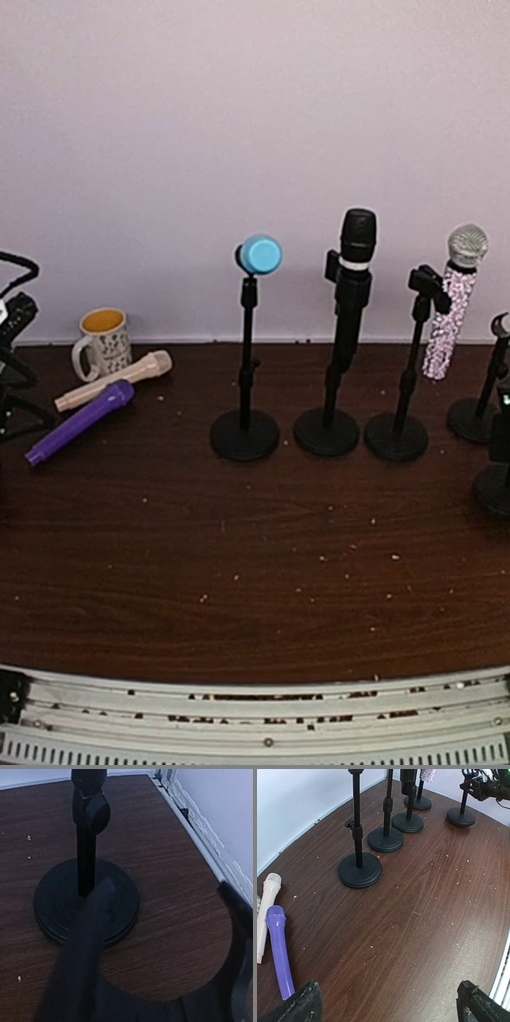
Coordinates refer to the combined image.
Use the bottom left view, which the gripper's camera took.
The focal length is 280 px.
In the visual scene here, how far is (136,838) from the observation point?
1.221 feet

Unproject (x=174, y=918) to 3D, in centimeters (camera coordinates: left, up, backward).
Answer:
(-5.3, -2.5, -30.4)

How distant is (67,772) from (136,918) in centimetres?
31.8

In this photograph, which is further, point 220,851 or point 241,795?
point 220,851

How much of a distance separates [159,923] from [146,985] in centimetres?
7.1

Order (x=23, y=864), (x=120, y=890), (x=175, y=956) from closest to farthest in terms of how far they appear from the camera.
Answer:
(x=175, y=956)
(x=120, y=890)
(x=23, y=864)

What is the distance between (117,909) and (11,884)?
0.128 metres

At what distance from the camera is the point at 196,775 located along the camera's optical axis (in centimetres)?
44.2

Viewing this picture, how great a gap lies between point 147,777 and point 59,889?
29.5cm

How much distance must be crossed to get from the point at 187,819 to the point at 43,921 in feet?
1.061

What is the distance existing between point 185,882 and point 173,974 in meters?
0.121

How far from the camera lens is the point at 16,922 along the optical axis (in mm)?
277

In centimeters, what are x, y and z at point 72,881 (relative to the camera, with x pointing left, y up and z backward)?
(5.8, 1.5, -29.6)

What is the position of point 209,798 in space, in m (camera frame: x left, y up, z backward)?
(-0.136, 0.159, -0.424)

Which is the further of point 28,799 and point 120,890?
point 28,799

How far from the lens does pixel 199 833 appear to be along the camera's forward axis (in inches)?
17.58

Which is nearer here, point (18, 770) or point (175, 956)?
point (175, 956)

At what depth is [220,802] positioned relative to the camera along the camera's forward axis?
1.319 ft

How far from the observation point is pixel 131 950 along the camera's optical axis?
0.903ft

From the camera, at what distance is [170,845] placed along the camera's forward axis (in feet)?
1.221

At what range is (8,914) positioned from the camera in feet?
0.920

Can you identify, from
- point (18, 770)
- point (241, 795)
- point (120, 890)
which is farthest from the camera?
point (18, 770)

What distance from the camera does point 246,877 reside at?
383 millimetres
